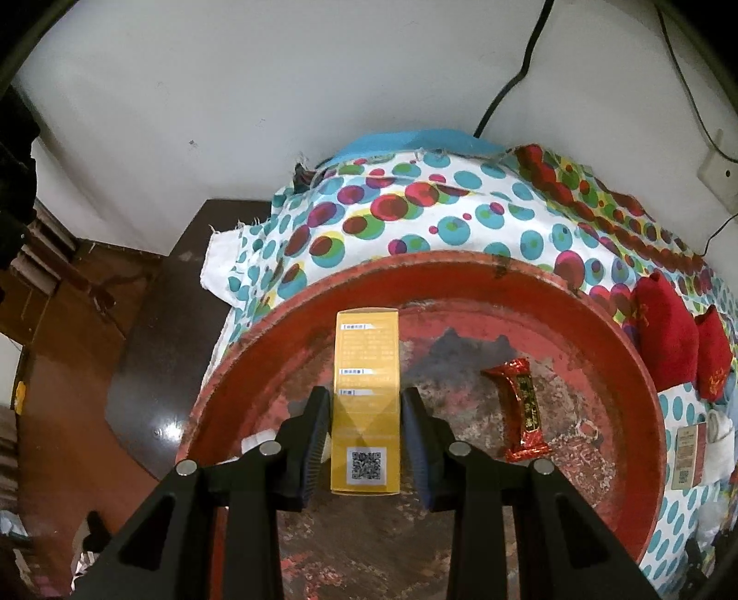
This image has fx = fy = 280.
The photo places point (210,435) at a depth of 14.0 centimeters.
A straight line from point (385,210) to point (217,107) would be 33.0 centimeters long.
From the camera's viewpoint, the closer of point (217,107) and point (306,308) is point (306,308).
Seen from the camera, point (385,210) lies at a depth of 20.1 centimeters.
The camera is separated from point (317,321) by 17.3 centimeters.
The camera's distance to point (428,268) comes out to 16.4 centimeters.
